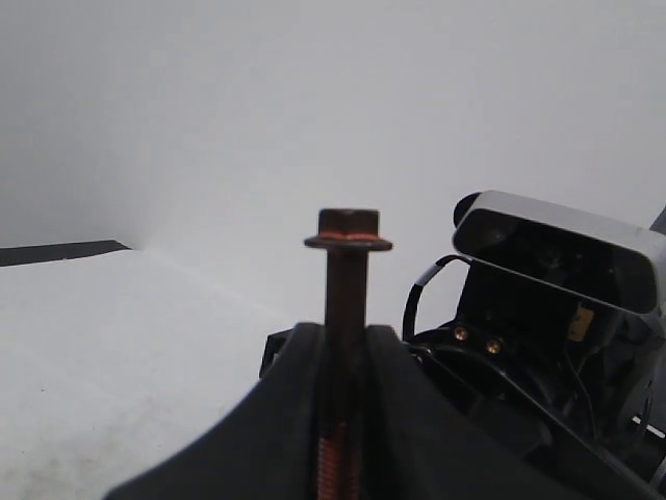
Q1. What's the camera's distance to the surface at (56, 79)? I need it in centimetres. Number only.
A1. 85.8

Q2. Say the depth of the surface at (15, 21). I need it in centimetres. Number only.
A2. 86.4

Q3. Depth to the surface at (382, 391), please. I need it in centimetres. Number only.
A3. 9.0

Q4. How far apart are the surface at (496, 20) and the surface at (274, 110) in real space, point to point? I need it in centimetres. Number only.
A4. 32.4

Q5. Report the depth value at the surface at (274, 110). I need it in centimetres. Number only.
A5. 76.0

